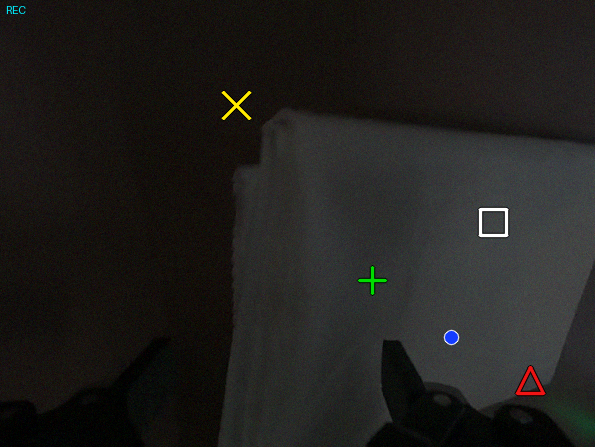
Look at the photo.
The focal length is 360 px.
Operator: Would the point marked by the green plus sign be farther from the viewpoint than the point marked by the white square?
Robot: Nope.
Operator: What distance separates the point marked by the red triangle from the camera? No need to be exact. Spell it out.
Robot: Fifteen inches.
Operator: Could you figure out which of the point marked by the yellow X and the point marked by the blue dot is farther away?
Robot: The point marked by the blue dot.
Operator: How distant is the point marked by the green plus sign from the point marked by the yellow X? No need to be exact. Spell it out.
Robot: Five inches.
